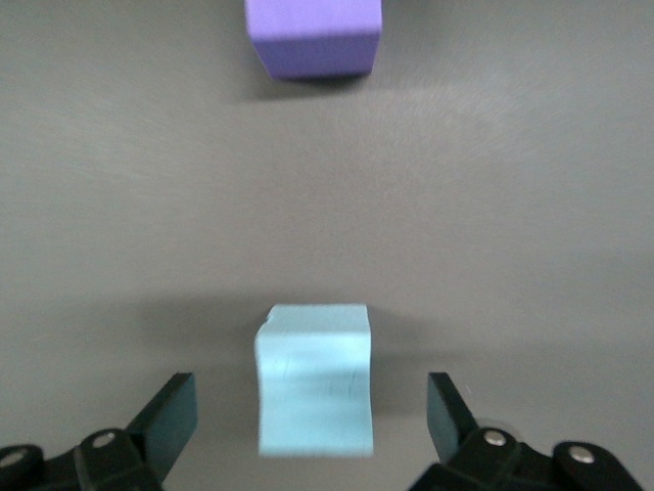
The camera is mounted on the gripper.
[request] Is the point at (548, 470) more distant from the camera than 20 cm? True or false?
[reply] false
